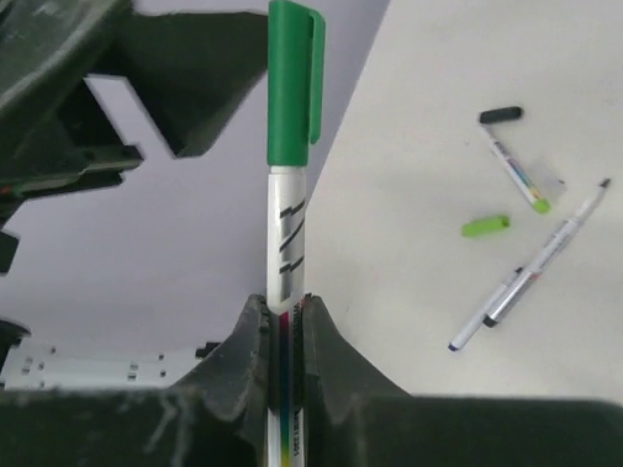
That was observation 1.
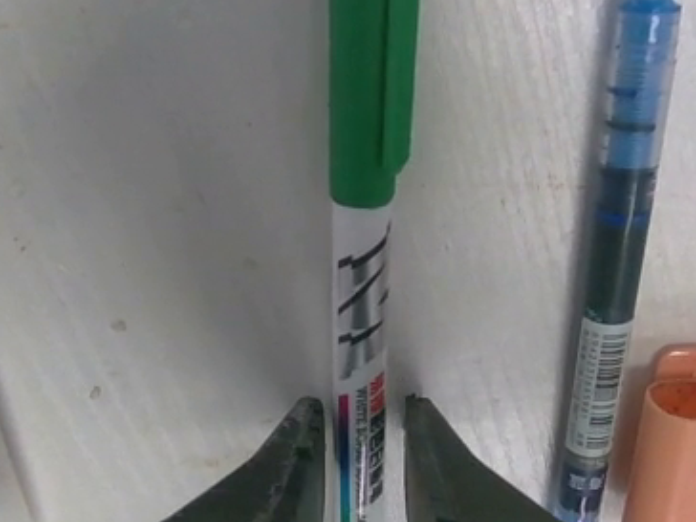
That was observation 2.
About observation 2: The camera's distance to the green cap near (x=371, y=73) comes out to 113 mm.
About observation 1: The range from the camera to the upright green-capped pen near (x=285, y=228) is 125 mm.
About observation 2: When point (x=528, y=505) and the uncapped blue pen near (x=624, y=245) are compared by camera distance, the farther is the uncapped blue pen near (x=624, y=245).
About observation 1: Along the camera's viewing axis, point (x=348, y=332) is 540 mm out.
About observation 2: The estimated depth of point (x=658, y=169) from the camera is 127 mm.
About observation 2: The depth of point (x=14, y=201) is 133 mm.
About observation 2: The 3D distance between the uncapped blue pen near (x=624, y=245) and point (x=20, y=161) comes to 103 mm.
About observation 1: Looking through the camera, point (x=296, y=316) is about 126 mm away.
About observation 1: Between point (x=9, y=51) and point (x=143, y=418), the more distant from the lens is point (x=9, y=51).
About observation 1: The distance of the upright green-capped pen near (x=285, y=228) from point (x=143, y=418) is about 94 mm.
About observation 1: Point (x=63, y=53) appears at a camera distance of 119 mm.
